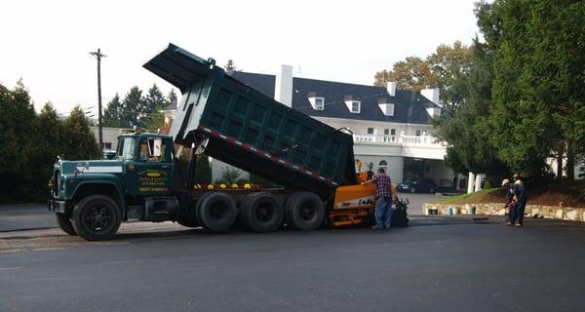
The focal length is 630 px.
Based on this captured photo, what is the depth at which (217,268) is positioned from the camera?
1005 cm

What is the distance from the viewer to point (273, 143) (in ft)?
51.5

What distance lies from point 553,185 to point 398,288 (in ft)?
61.1

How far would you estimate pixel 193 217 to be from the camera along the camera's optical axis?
50.4ft

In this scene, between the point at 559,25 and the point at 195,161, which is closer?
the point at 195,161

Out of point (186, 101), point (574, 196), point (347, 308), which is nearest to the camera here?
point (347, 308)

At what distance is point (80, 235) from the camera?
13.5 meters

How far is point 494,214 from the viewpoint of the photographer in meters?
24.5

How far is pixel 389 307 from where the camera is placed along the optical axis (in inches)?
298

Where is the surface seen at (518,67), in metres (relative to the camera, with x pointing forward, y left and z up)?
(21.02, -7.47, 2.92)

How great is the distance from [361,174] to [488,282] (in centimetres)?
857

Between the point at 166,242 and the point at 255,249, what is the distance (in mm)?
2151

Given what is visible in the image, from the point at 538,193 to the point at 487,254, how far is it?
46.0 feet

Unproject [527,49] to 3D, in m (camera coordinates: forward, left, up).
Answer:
(20.77, -7.70, 3.49)

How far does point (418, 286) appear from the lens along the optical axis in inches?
351

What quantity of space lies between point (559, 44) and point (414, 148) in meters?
35.1

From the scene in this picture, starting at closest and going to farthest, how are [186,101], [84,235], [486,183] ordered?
[84,235]
[186,101]
[486,183]

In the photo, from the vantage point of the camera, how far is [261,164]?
16250 mm

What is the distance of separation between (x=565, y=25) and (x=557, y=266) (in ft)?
32.0

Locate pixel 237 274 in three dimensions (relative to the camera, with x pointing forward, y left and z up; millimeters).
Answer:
(9539, 828, -1780)

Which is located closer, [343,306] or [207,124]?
[343,306]

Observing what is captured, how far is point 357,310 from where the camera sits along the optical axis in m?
7.38

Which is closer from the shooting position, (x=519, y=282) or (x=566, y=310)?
(x=566, y=310)
